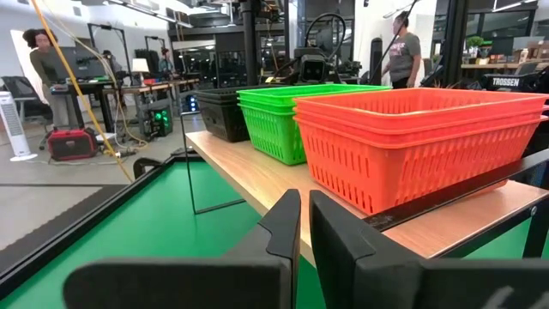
[request] How far is the spot at pixel (x=250, y=38) from where the picture was taken? [cm]
[reply] The spot at pixel (x=250, y=38) sits about 120.6 cm away.
[request] The spot at pixel (x=466, y=206) or the spot at pixel (x=140, y=183), which one's closer?
[reply] The spot at pixel (x=466, y=206) is in front.
[request] Let me know the depth of the spot at pixel (x=503, y=149). [cm]
[reply] The depth is 20.5 cm.
[request] Give an estimate of the distance between the spot at pixel (x=340, y=223) and the spot at pixel (x=250, y=38). [cm]
[reply] About 125.8 cm.
